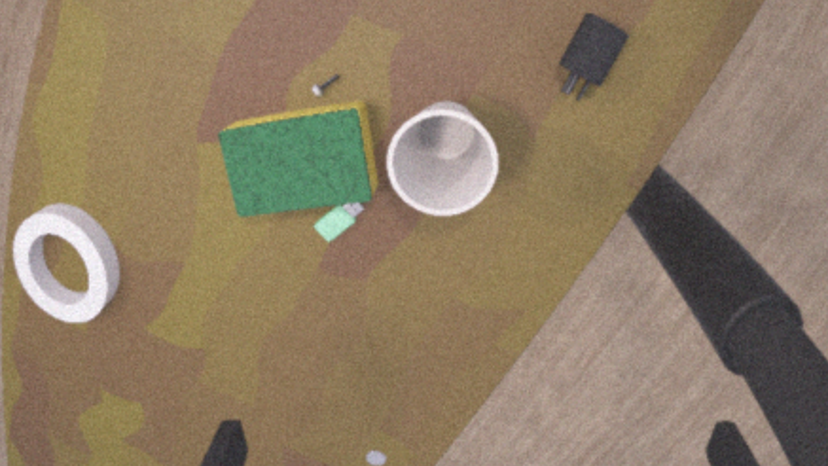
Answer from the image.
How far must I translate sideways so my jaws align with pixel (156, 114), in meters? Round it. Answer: 0.24 meters to the left.
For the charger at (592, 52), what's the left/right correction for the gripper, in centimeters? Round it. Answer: 9 centimeters to the right.
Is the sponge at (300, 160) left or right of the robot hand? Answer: Left.
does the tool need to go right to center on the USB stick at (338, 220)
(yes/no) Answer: No.
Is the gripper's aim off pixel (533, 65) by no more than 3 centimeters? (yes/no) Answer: No.
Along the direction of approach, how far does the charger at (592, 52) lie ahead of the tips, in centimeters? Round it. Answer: Around 29 centimeters.
